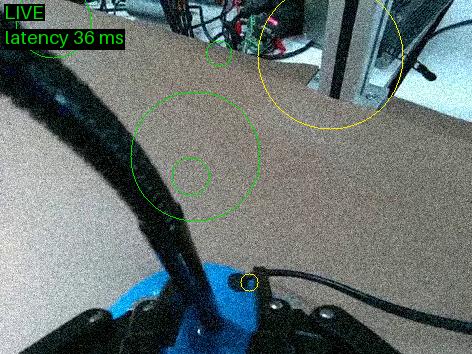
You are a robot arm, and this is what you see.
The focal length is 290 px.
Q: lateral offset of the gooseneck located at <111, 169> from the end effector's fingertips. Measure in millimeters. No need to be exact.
That's 15 millimeters to the left.
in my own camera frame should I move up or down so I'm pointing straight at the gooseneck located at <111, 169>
Move the hand up.
